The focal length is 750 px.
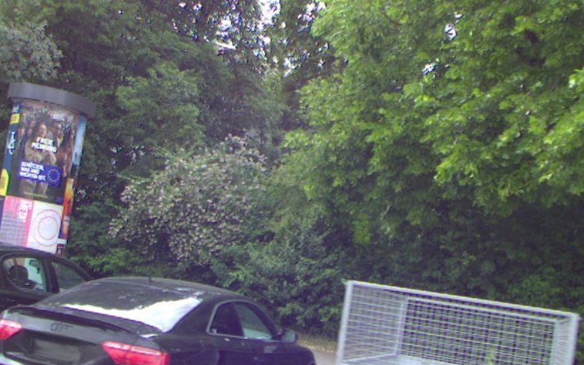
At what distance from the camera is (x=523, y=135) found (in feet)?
42.0

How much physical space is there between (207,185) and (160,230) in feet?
5.37

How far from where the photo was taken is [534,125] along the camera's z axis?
11.5 meters

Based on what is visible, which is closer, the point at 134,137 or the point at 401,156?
the point at 401,156

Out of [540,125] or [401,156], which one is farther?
[401,156]

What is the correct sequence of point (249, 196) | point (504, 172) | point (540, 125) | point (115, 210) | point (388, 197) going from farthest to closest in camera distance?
1. point (115, 210)
2. point (249, 196)
3. point (388, 197)
4. point (504, 172)
5. point (540, 125)

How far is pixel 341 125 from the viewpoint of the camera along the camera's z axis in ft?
57.1

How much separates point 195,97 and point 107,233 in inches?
171

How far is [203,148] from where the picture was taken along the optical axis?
22644 mm

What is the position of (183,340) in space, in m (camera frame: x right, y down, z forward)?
(-0.82, 1.14, 5.54)

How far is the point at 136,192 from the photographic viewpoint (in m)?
18.1

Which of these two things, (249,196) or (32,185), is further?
(249,196)

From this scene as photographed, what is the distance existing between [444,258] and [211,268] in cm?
557

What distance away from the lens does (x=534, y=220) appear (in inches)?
568

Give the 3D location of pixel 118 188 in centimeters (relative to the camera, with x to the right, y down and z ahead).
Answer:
(-487, 19, 2091)

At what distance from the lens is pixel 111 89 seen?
20.8 meters

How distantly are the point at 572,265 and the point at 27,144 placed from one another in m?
10.2

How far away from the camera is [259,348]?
272 inches

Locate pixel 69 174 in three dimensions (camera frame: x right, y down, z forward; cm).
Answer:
(-411, -14, 1372)

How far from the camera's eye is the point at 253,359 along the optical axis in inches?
262

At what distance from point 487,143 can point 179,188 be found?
8047mm

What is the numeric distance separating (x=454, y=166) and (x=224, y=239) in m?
7.29

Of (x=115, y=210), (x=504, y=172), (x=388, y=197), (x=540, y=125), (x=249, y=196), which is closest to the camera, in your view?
(x=540, y=125)
